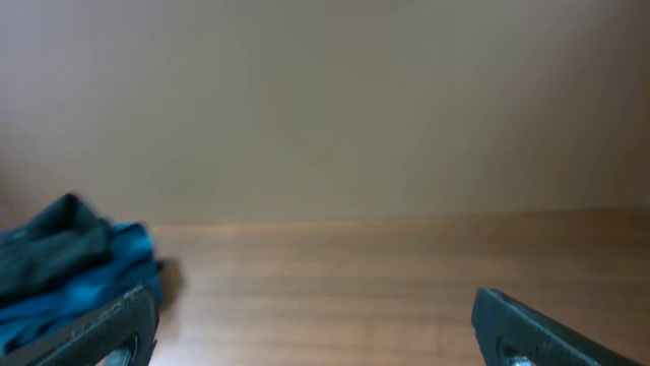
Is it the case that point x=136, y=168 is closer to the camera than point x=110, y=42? no
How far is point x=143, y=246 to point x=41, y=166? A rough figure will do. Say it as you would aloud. seventeen inches
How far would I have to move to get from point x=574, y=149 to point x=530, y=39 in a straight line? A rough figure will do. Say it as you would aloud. ten inches
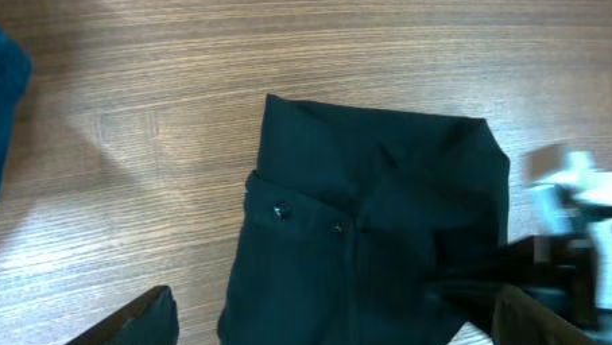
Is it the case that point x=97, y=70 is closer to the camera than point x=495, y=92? yes
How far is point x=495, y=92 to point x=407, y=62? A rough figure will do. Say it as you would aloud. four inches
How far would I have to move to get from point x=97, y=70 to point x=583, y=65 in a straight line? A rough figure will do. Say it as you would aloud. seventeen inches
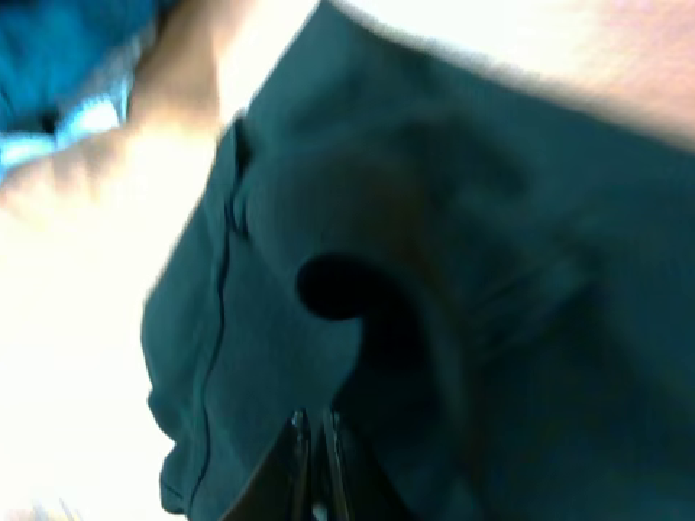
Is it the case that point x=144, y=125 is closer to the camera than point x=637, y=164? no
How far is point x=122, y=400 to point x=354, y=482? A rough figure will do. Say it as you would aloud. eleven inches
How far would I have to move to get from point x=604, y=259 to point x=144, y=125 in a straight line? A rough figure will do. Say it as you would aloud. eleven inches
